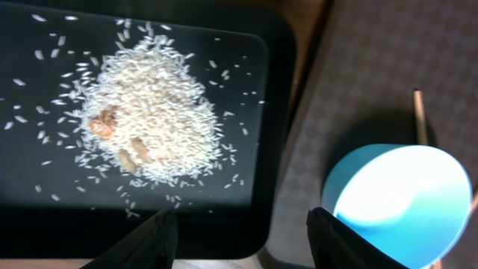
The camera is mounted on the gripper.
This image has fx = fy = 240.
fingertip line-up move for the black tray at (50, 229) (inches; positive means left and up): [+6.1, -3.3]
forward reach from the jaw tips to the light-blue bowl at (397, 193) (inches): 4.6
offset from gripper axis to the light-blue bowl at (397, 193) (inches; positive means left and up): [-6.1, -3.3]
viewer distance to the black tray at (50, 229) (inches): 7.8
